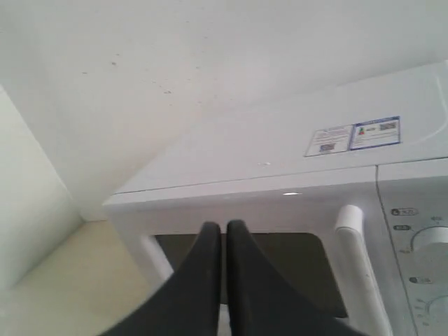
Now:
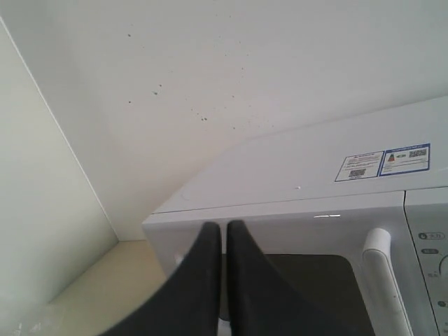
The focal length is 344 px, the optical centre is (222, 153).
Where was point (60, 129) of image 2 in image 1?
[11, 105]
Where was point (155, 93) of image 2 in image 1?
[114, 63]
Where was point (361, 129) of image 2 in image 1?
[330, 101]
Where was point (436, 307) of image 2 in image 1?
[407, 283]
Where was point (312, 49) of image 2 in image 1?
[280, 16]
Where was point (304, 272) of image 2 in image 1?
[275, 251]
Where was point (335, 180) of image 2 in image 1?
[305, 155]
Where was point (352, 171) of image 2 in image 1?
[322, 146]
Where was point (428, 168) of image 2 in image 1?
[399, 141]
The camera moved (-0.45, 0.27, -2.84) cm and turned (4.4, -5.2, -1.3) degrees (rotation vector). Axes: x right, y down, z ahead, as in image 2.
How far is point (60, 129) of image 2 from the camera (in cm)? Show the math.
Match in image 1: (11, 105)
Lens distortion: small
With the camera's turn undone = (11, 105) rotated by (-4.4, 5.2, 1.3) degrees = (54, 129)
Shift in x = 54 - 60 = -6 px, too small to triangulate
Estimated depth ≈ 109.4 cm
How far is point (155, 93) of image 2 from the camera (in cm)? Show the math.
Match in image 1: (114, 63)
Lens distortion: small
With the camera's turn undone = (114, 63) rotated by (-4.4, 5.2, 1.3) degrees = (151, 91)
Shift in x = 151 - 155 = -4 px, too small to triangulate
Estimated depth ≈ 83.0 cm
